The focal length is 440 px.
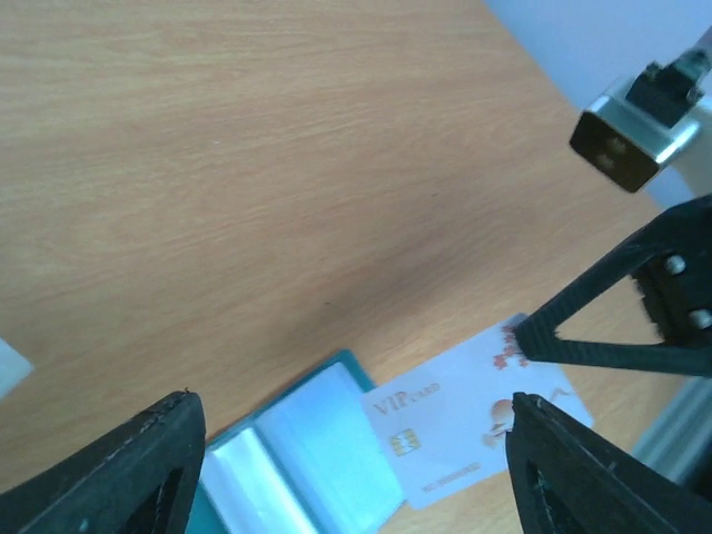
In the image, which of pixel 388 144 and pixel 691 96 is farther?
pixel 388 144

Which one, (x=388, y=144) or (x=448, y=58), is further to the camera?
(x=448, y=58)

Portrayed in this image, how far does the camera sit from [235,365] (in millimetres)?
289

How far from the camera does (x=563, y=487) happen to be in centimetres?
7.8

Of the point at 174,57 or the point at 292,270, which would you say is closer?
the point at 292,270

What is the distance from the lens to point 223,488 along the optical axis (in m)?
0.242

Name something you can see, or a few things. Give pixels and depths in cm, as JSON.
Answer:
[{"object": "white card", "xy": [467, 428], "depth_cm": 18.8}]

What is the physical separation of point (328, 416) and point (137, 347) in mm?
129

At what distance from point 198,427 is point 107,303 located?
8.75 inches

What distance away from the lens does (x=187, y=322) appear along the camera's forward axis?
0.956 feet

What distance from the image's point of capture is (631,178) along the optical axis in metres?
0.201

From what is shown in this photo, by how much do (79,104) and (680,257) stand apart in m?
0.402

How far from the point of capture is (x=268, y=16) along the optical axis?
1.564ft

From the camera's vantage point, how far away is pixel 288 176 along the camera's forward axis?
0.381 meters

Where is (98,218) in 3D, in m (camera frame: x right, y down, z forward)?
(-0.178, -0.032, 0.303)

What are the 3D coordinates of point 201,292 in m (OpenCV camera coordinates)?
(-0.106, 0.020, 0.305)

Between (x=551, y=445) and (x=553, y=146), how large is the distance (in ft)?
1.849

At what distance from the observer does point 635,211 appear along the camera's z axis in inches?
22.01
